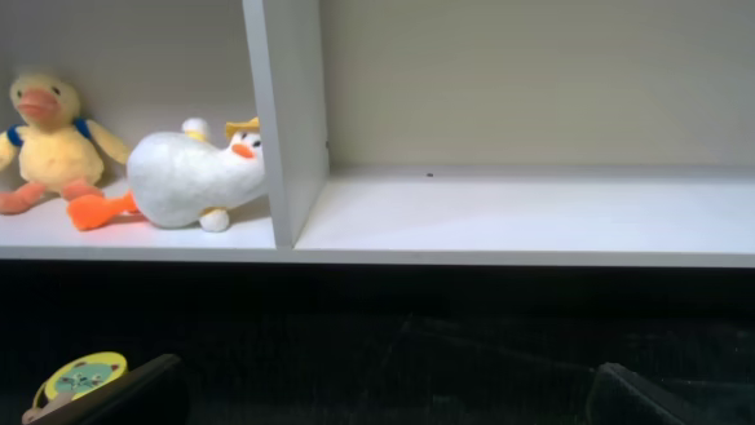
Find: distance between gripper tips and the yellow plush duckling. I need it in centimetres. Write numbers in words.
forty-three centimetres
